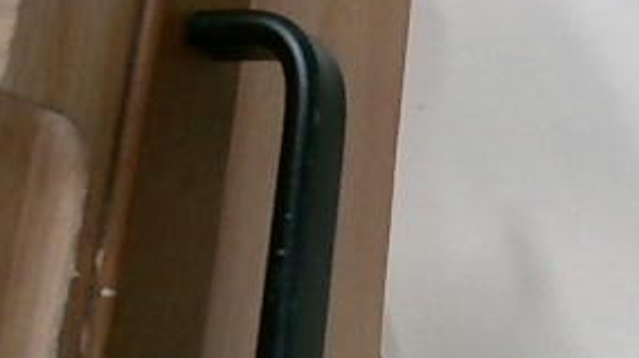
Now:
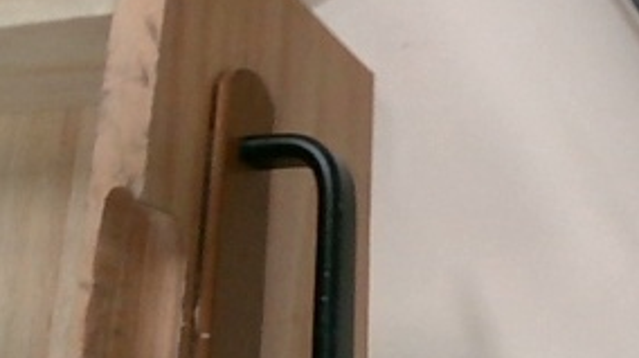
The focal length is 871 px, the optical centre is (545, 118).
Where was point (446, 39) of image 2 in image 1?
out of view
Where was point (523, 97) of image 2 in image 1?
out of view
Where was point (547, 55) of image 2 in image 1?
out of view
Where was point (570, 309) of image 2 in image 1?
out of view
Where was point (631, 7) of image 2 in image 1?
out of view
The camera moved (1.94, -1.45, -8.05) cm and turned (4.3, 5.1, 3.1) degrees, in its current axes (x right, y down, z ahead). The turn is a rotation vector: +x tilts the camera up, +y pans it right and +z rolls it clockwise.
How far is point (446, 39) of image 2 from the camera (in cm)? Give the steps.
Same point in image 1: out of view, so can't triangulate
Depth by eye ≈ 54.3 cm
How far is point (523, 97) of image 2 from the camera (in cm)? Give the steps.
Same point in image 1: out of view, so can't triangulate
Depth by eye ≈ 52.1 cm
